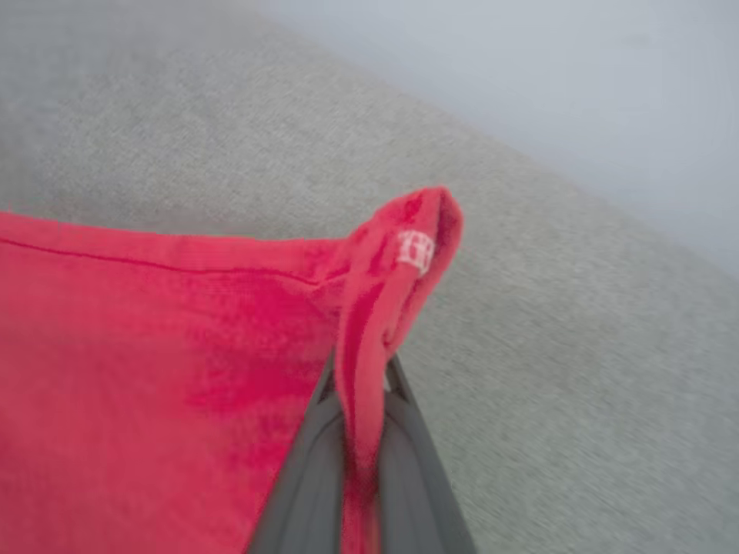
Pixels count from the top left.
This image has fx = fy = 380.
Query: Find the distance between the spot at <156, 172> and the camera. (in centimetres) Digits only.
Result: 24.8
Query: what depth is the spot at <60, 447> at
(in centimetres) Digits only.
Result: 16.3
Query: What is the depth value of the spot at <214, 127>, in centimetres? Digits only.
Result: 26.1
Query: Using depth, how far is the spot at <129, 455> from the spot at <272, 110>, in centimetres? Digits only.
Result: 22.4
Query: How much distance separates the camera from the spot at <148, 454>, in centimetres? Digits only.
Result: 15.9
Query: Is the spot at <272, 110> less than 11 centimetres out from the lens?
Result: No.
